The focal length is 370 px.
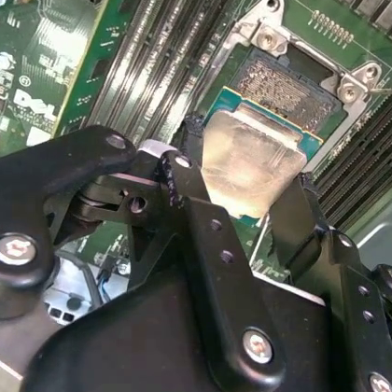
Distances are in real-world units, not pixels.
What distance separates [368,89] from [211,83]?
74 millimetres

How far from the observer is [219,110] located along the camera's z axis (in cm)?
13.4

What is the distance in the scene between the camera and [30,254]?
6.3cm

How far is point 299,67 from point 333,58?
0.016m

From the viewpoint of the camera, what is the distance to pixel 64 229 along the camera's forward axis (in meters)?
0.096

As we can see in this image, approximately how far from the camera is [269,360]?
0.061 m

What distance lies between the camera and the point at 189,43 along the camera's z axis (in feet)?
0.534

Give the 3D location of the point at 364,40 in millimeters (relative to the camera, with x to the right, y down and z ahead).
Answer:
(75, -69, 158)

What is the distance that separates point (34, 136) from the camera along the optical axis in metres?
0.197

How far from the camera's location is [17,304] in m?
0.061

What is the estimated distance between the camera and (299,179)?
146 millimetres

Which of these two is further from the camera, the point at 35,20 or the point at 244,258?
the point at 35,20

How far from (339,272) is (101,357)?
6.7cm

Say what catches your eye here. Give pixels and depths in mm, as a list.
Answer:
- cpu (251, 157): 142 mm

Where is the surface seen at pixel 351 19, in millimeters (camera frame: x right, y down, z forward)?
(67, -76, 153)

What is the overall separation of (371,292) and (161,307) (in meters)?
0.057

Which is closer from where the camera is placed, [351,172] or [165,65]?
[165,65]

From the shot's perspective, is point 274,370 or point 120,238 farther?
point 120,238
